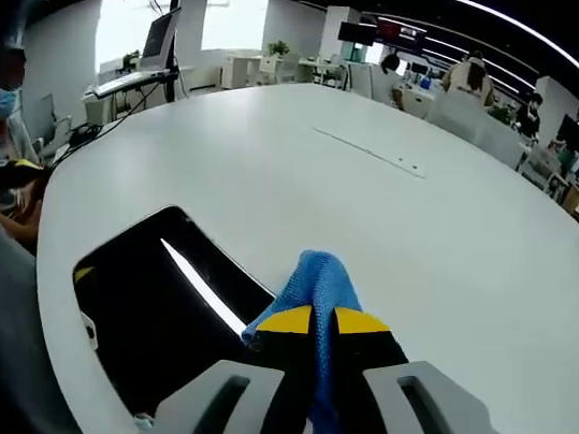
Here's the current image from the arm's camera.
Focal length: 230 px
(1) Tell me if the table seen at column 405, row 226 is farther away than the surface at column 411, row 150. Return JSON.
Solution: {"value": false}
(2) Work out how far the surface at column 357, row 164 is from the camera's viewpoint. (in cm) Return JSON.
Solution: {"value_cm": 36.7}
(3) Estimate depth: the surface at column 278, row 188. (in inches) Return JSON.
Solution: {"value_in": 11.5}
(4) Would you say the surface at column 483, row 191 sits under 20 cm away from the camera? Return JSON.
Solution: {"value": false}
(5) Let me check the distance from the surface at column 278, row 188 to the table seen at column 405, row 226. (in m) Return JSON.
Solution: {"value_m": 0.170}
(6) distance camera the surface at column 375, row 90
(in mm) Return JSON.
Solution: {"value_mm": 1807}
